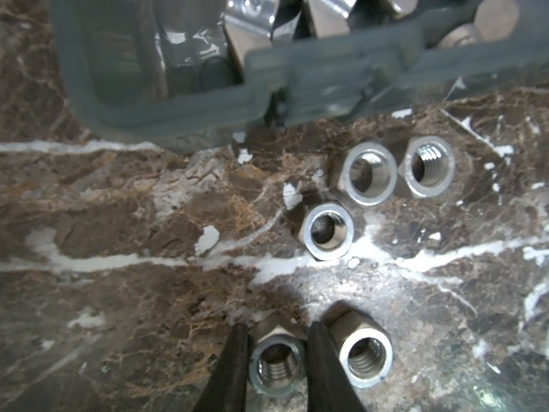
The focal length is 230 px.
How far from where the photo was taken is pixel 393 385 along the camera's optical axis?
110mm

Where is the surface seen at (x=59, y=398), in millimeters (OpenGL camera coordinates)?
(-85, -71, -92)

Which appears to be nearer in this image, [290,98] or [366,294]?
[290,98]

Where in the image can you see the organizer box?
(199, 103)

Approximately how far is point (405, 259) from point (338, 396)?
2.70 inches

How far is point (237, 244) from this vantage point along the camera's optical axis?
0.098m

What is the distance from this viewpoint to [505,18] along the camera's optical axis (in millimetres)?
90

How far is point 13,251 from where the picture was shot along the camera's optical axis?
0.289ft

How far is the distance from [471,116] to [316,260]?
98 millimetres

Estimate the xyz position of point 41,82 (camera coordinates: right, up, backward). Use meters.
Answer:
(-0.086, 0.043, -0.086)

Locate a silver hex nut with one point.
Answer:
[277, 359]

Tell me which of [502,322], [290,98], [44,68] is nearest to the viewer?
[290,98]

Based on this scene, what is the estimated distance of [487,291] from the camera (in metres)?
0.114

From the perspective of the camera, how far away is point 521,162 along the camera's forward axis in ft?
0.370

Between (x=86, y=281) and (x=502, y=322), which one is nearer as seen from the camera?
(x=86, y=281)

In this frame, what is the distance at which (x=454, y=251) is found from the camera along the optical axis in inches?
4.35

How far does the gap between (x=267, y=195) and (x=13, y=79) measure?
10.1 cm

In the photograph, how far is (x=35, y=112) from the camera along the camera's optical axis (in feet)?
0.284

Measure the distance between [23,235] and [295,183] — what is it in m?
0.105
